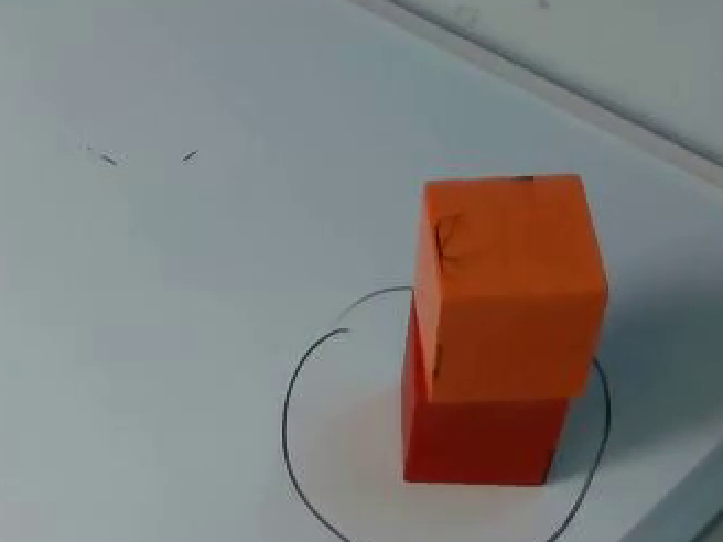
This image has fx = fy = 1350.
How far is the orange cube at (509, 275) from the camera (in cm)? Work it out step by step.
Actual size: about 7.0 cm
Endpoints: (506, 178), (513, 398)
Size in the image = sqrt((513 - 506)^2 + (398 - 178)^2) = 220 px
Depth = focal length * actual size / size in the image = 1350 * 7.0 / 220 = 43.0 cm
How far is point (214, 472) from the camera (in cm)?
49.3
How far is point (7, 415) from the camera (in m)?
0.516
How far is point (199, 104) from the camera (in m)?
0.623
